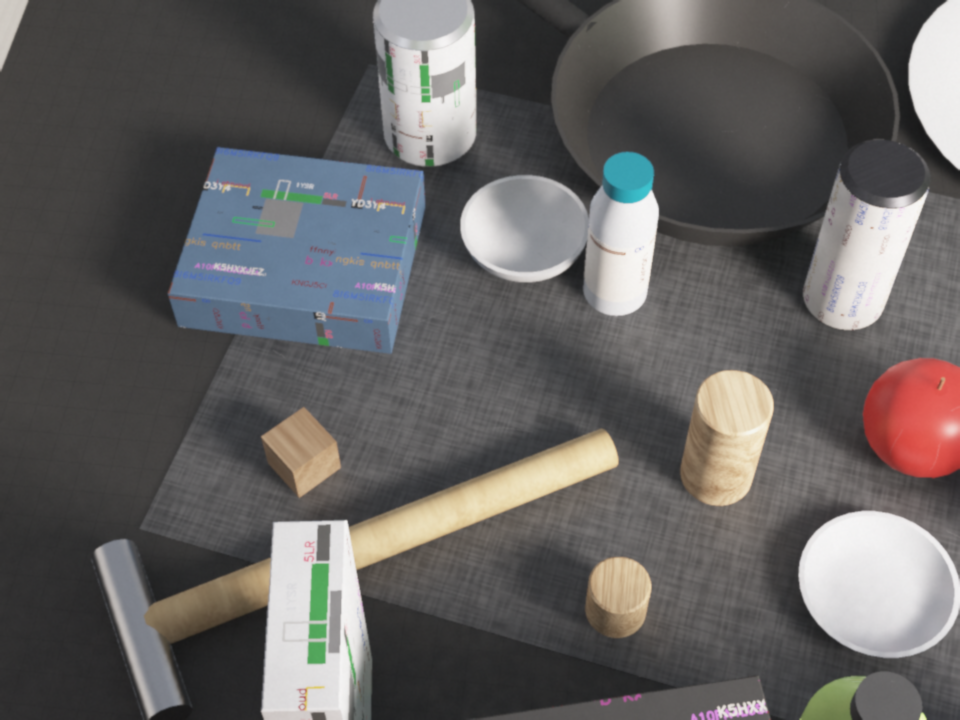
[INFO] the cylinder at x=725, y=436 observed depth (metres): 0.84
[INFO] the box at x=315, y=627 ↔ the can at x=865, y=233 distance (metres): 0.42
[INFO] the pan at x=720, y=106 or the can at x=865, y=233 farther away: pan
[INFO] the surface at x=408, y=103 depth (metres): 1.00
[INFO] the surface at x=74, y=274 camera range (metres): 1.01
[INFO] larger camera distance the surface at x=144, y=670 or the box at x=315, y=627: surface at x=144, y=670
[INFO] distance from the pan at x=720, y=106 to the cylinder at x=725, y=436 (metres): 0.33
